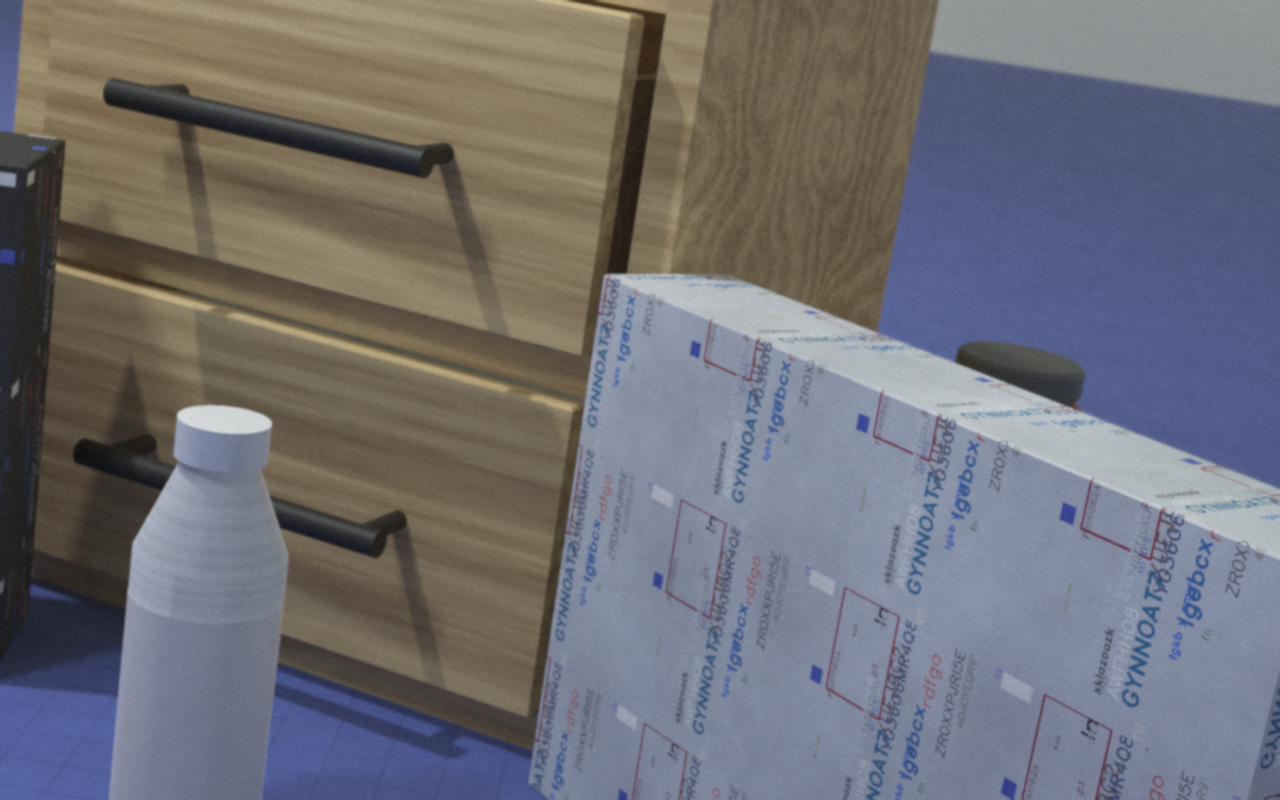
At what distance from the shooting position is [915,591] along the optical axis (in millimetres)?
602

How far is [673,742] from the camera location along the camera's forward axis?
0.697m

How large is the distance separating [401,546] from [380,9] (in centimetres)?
20.7

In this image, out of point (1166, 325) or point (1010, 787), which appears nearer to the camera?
point (1010, 787)

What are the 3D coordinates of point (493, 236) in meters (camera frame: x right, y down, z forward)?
(-0.055, -0.061, 0.753)

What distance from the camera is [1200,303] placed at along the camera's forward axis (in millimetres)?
2064

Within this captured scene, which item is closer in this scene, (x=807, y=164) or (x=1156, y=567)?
(x=1156, y=567)

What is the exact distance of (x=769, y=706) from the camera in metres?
0.657

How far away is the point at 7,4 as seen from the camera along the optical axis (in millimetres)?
3051

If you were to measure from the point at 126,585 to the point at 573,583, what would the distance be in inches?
9.34

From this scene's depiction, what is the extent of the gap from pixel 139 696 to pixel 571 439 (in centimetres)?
18.9

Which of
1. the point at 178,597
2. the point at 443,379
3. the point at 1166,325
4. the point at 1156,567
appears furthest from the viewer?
the point at 1166,325

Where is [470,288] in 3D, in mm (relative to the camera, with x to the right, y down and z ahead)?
(-64, -42, 761)

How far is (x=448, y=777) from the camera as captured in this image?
0.765 meters

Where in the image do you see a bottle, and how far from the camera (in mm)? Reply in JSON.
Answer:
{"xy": [203, 620], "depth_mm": 644}

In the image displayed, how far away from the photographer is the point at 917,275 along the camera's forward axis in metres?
1.972

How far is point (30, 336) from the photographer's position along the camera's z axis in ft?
2.555

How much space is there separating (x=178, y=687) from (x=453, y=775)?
150mm
